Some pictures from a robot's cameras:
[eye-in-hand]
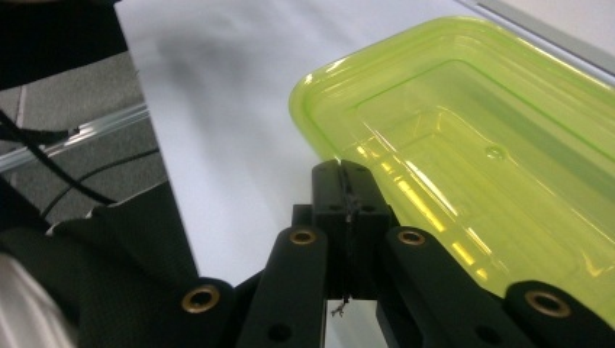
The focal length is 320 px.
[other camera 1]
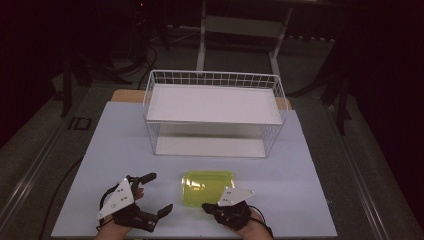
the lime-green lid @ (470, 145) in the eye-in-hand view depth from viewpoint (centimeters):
17.6
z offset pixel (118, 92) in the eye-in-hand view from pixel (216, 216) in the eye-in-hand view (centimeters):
113.8
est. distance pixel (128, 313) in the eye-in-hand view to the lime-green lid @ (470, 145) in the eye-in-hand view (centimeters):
21.0
